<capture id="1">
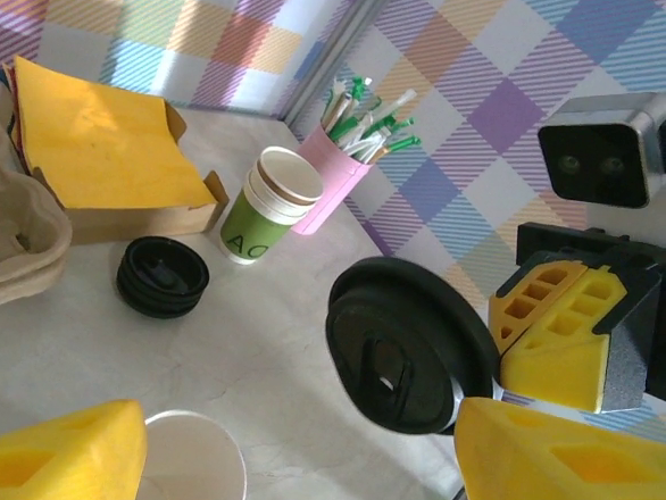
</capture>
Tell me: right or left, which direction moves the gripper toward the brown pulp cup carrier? Left
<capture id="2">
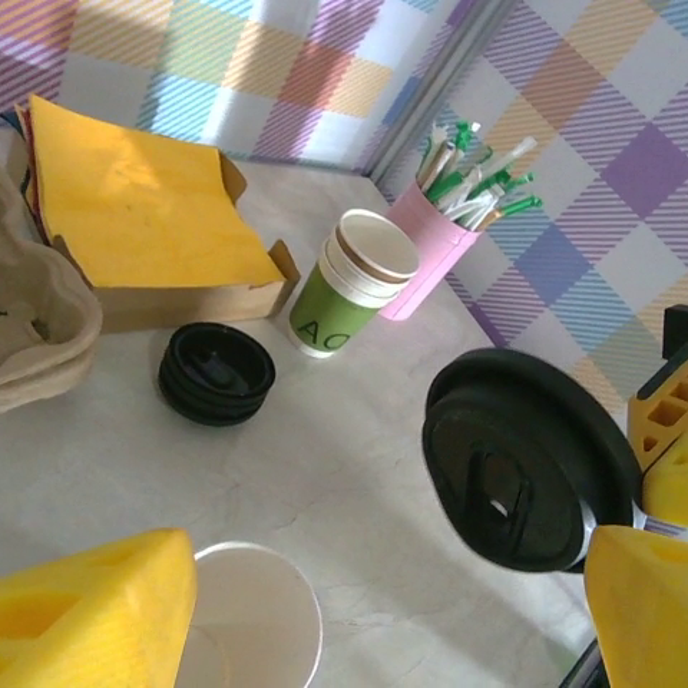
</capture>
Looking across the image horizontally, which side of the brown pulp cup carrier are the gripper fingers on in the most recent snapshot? Right
